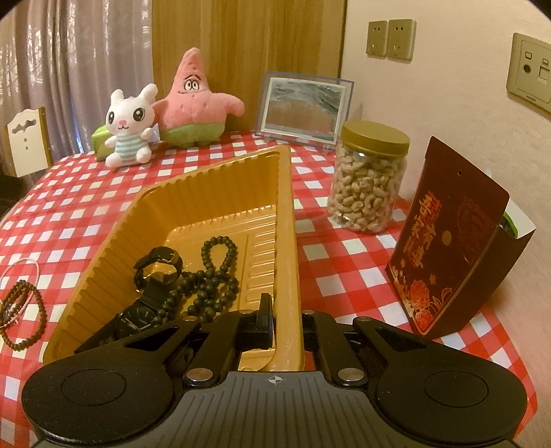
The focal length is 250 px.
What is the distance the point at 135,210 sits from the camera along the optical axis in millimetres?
252

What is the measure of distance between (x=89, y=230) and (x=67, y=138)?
146.1 cm

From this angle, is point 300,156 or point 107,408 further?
point 300,156

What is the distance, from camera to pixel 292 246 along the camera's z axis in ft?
0.449

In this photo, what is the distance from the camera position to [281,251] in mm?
137

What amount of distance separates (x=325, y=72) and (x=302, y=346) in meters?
0.711

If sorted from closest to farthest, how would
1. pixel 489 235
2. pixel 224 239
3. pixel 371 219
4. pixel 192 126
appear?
pixel 489 235 → pixel 224 239 → pixel 371 219 → pixel 192 126

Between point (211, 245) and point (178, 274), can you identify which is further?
point (211, 245)

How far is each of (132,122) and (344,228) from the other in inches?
18.39

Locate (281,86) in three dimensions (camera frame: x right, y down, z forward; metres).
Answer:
(0.014, -0.362, 0.538)

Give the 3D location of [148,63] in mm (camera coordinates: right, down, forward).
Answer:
(-714, -982, 1070)

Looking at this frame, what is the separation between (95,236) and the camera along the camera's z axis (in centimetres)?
32.3

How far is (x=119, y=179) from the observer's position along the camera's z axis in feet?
1.497

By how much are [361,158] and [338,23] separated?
20.32 inches

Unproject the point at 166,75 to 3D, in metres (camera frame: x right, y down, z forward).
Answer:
(-0.279, -0.415, 0.519)

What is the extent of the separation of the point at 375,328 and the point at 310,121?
563 millimetres

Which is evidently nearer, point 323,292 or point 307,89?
point 323,292

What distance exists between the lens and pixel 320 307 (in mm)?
253

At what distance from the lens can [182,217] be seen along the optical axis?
0.301 meters

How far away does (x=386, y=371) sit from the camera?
0.053m

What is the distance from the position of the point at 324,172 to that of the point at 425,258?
31.8 cm

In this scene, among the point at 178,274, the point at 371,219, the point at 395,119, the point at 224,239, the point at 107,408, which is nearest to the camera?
the point at 107,408

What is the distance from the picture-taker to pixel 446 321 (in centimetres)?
19.2
